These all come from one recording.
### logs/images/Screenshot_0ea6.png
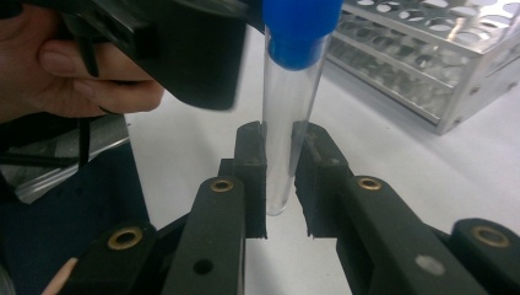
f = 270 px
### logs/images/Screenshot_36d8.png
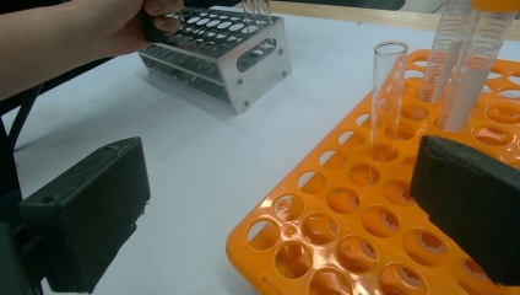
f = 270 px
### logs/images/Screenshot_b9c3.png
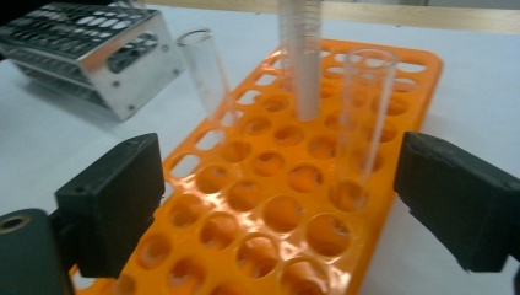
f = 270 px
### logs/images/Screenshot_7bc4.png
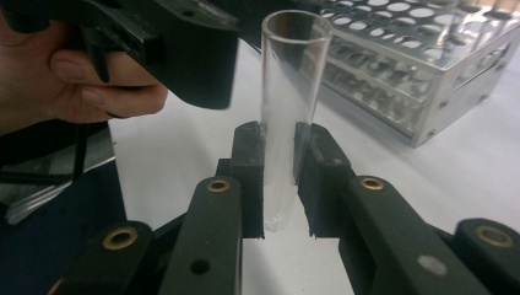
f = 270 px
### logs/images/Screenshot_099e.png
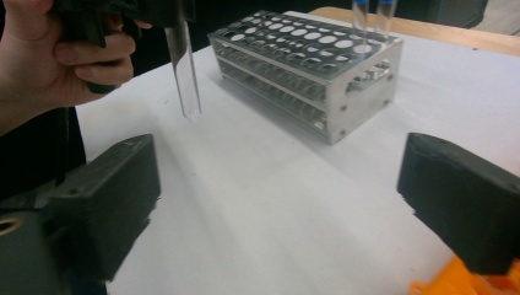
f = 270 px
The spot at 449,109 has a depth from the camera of twenty-eight centimetres.
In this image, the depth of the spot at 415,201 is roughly eight centimetres.
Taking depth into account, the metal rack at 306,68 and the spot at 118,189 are twenty-two centimetres apart.
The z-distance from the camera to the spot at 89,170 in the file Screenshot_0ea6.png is thirty centimetres.
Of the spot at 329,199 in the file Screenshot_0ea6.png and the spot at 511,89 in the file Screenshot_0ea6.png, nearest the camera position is the spot at 329,199 in the file Screenshot_0ea6.png.
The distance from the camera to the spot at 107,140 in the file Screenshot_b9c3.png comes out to twenty-seven centimetres.
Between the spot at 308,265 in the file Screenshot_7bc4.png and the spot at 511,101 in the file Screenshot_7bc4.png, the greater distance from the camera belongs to the spot at 511,101 in the file Screenshot_7bc4.png.
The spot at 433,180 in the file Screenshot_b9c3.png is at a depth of seven centimetres.
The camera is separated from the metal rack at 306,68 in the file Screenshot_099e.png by twenty-five centimetres.
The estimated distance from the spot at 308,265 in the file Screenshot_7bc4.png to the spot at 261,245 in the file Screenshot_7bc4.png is three centimetres.
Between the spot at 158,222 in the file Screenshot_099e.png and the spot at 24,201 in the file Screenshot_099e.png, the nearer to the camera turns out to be the spot at 158,222 in the file Screenshot_099e.png.
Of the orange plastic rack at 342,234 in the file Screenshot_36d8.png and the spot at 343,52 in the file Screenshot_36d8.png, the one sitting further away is the spot at 343,52 in the file Screenshot_36d8.png.
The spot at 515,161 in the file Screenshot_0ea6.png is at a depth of nineteen centimetres.
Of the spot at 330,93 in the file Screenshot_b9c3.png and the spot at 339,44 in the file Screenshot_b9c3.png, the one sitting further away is the spot at 339,44 in the file Screenshot_b9c3.png.
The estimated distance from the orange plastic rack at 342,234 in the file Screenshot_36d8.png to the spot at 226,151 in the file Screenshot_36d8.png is sixteen centimetres.
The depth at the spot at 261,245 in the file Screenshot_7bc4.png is nineteen centimetres.
